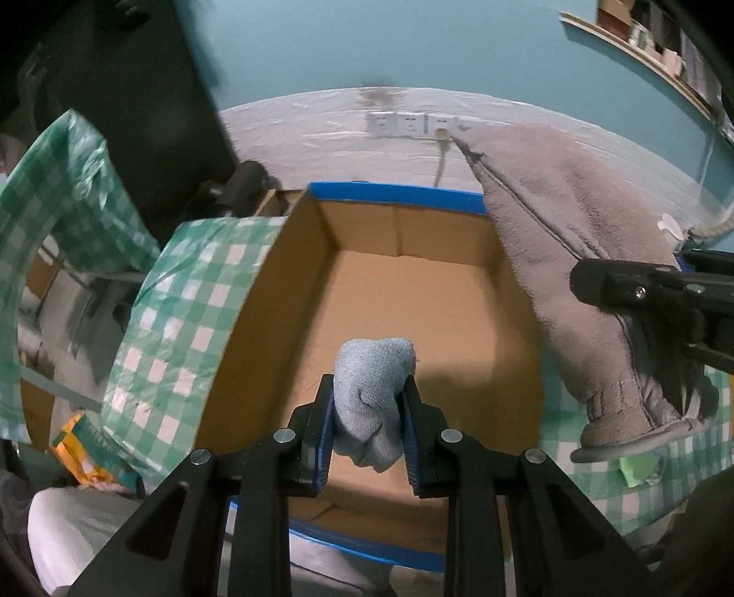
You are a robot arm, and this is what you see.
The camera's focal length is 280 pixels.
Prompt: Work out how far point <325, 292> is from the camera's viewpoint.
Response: 338 mm

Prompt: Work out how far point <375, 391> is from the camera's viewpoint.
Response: 94 mm

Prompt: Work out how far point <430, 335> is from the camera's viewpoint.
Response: 296 mm

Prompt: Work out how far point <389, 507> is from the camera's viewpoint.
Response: 217 mm

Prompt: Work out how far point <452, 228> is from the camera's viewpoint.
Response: 283 mm

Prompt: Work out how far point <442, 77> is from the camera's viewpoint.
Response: 520 mm

